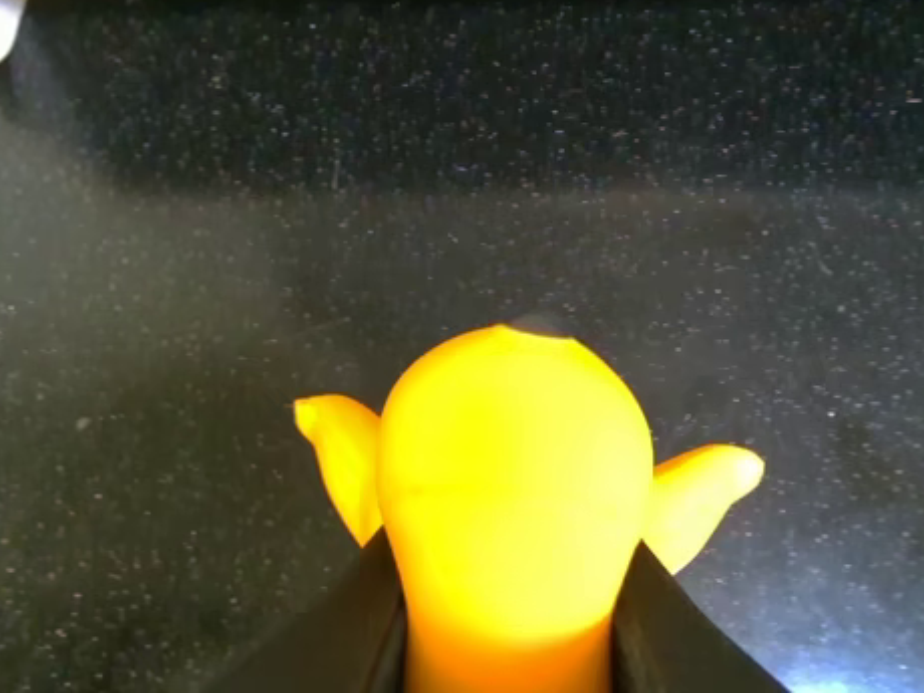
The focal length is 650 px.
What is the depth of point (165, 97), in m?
0.257
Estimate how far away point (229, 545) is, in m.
0.204
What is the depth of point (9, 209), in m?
0.248
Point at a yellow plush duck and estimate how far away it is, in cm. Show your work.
Location: (513, 489)
Endpoints: (483, 330), (610, 640)
Apparent size = sqrt((610 - 483)^2 + (640 - 330)^2) = 335 px
Real size: about 4.0 cm
Distance = focal length * real size / apparent size = 650 * 4.0 / 335 = 7.8 cm
